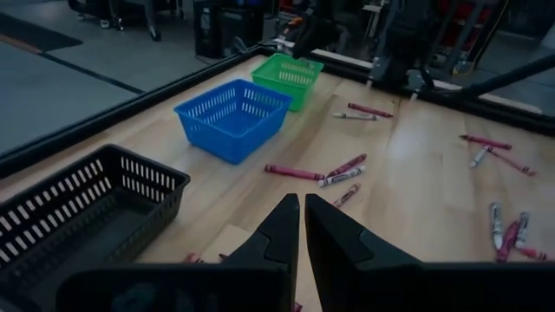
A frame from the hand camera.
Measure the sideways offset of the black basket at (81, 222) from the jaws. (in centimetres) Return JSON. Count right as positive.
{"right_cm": -21.3}

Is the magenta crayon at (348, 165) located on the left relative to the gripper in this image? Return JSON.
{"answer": false}

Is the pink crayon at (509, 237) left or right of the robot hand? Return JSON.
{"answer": "right"}

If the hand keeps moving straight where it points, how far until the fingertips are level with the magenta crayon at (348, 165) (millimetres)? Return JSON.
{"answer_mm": 288}

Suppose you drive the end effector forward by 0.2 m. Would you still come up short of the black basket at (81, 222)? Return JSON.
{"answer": false}

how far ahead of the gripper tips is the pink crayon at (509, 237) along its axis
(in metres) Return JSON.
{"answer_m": 0.190}

